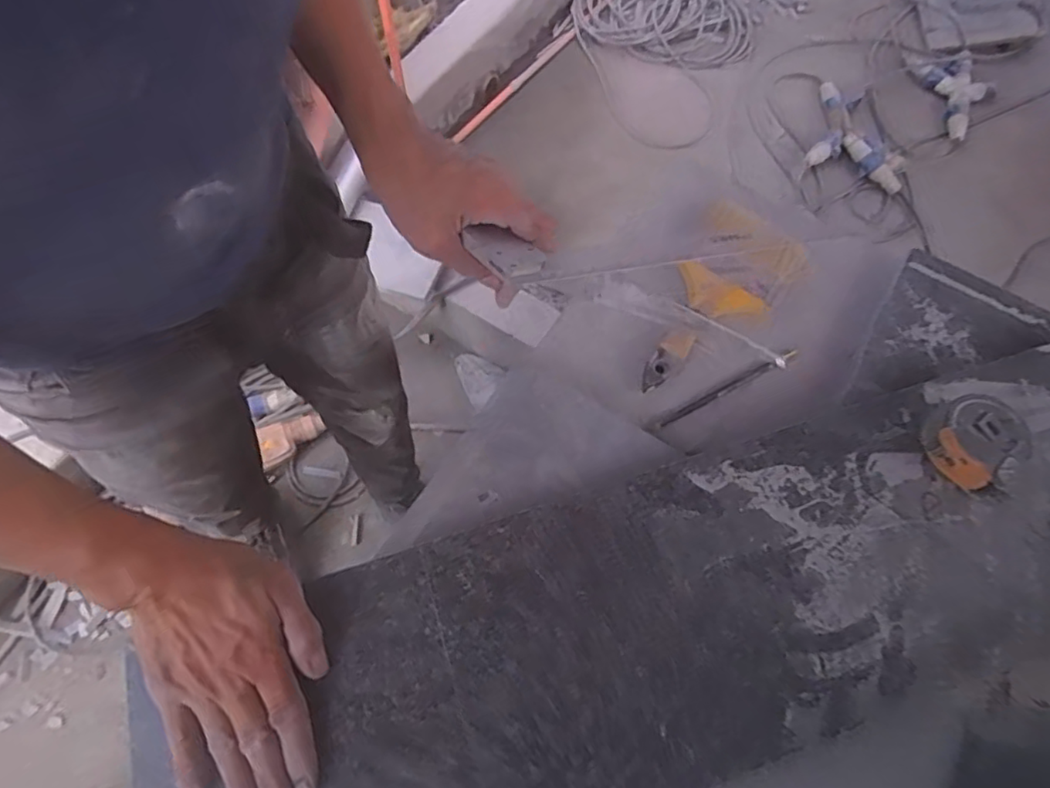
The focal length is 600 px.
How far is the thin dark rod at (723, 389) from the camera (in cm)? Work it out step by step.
Edges: (648, 425), (798, 352)
Actual size ≈ 15.7 cm
Size in the image = sqrt((798 - 648)^2 + (425 - 352)^2) = 167 px
Distance = focal length * actual size / size in the image = 600 * 15.7 / 167 = 56.4 cm
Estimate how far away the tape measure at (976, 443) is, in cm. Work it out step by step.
Edges: (935, 404), (996, 481)
Actual size ≈ 8.0 cm
Size in the image = sqrt((996 - 935)^2 + (481 - 404)^2) = 98 px
Distance = focal length * actual size / size in the image = 600 * 8.0 / 98 = 49.0 cm
